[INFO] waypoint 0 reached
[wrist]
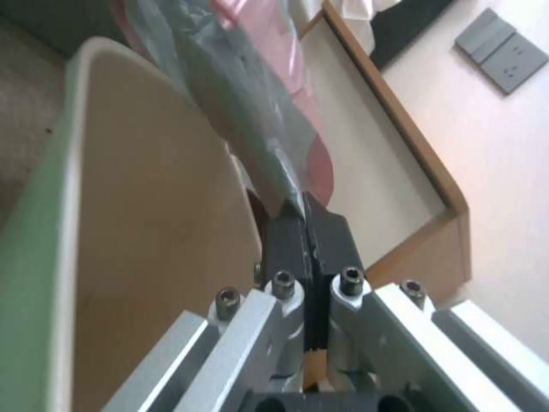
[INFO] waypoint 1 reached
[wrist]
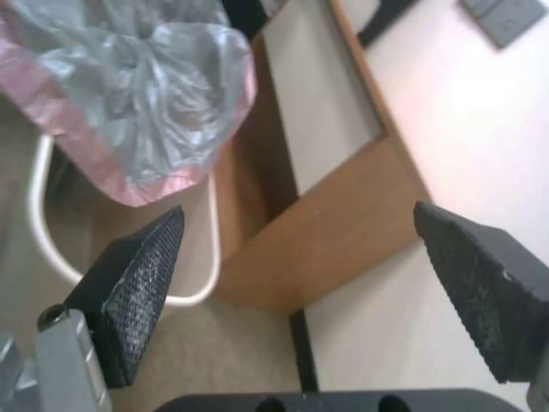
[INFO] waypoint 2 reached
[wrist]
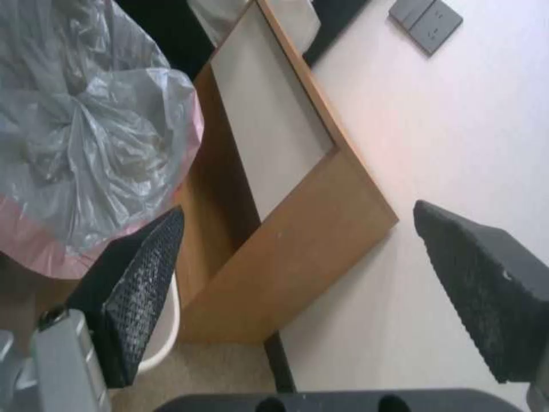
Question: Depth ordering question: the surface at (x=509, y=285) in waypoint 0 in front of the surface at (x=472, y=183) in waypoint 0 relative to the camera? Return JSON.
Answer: {"result": true}

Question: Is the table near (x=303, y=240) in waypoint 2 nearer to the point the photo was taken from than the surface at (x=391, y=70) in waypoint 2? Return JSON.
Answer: {"result": true}

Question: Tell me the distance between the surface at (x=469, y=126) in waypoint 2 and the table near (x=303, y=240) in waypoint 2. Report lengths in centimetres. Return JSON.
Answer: {"result_cm": 40.9}

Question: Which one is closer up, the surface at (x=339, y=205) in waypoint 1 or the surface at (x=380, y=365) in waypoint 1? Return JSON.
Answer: {"result": "surface at (x=339, y=205) in waypoint 1"}

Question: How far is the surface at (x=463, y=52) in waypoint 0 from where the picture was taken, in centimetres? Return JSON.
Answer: {"result_cm": 69.2}

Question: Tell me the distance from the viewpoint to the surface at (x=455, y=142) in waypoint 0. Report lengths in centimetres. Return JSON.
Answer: {"result_cm": 64.1}

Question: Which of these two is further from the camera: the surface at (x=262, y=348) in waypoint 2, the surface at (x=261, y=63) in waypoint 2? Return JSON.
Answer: {"result": "surface at (x=262, y=348) in waypoint 2"}

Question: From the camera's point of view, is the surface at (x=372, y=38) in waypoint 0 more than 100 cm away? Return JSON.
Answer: {"result": false}

